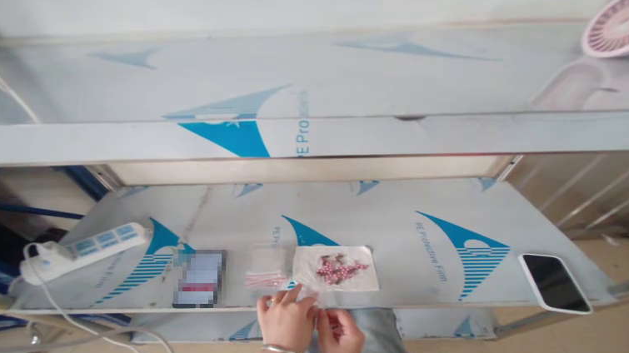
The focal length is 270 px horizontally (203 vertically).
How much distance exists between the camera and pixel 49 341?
0.73 m

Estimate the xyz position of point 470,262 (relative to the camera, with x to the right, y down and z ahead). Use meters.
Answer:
(0.329, 0.240, 0.534)

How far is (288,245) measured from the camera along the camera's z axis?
58.4 cm

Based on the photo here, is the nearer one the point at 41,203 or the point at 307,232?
the point at 307,232

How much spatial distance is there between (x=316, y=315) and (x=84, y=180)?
82.7 cm

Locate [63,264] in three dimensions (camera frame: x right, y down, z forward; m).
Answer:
(-0.523, 0.241, 0.498)

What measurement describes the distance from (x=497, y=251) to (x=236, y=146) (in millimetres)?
634

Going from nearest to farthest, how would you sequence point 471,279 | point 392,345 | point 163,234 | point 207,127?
point 207,127
point 392,345
point 471,279
point 163,234

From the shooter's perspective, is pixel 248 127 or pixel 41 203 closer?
pixel 248 127

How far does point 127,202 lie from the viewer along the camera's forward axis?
2.448 ft

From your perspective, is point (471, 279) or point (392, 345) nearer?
point (392, 345)

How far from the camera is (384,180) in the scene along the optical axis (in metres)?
0.82

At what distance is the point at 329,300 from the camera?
456mm

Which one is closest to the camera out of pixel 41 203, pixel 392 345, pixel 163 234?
pixel 392 345

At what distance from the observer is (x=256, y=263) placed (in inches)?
20.74

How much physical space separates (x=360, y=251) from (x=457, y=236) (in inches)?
9.12

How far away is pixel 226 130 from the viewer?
17.0 centimetres

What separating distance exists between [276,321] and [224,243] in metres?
0.33

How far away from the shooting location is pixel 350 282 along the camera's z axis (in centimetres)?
49.2

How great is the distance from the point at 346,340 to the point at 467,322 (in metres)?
0.72

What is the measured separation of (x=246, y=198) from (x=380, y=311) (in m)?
0.51

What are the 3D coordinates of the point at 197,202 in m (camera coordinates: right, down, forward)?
(-0.333, 0.097, 0.742)

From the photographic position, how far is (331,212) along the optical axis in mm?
696
